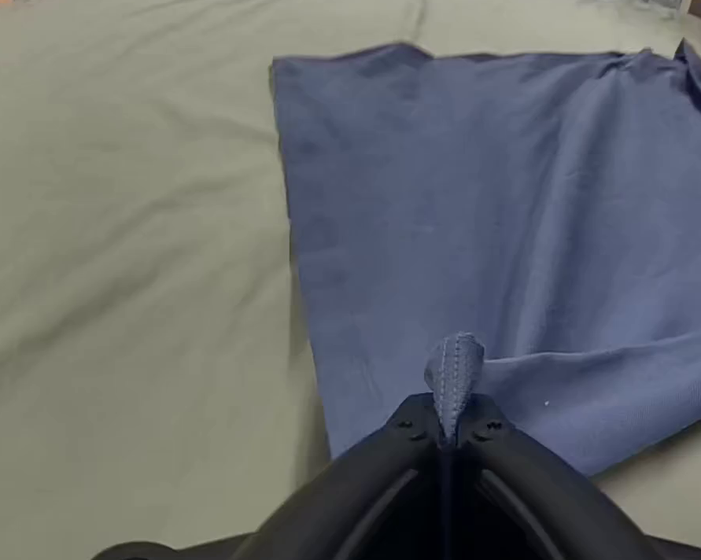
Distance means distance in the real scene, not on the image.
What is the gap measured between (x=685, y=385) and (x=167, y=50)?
0.569 meters

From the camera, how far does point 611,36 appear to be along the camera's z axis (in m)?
0.599

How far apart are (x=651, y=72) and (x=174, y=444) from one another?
62.1 cm

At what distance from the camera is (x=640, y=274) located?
22.7 cm

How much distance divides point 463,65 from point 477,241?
0.278 metres

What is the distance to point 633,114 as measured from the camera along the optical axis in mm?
360

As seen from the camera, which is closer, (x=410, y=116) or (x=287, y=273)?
(x=287, y=273)

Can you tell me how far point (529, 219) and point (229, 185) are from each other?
19.5 cm

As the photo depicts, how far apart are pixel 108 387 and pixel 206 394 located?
0.163 ft

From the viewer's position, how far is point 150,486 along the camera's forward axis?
0.164 m

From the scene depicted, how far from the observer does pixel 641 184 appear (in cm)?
28.5

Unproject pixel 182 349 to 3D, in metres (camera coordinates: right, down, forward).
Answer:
(-0.081, 0.035, 0.207)

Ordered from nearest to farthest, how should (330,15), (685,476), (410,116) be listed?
1. (685,476)
2. (410,116)
3. (330,15)

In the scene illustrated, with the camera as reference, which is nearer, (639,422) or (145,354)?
(639,422)

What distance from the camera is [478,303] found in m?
0.212

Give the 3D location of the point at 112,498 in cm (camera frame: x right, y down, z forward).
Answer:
(-10.1, 9.1, 15.9)

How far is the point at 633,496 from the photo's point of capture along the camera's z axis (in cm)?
15.5

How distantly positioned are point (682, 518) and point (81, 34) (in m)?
0.804

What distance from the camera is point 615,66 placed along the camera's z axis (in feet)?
1.453

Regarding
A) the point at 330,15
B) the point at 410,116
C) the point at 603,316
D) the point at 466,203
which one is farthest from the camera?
the point at 330,15

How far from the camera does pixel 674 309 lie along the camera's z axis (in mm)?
207

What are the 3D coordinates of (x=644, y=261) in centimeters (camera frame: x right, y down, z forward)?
(17.9, -0.6, 23.4)

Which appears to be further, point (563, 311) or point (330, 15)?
point (330, 15)
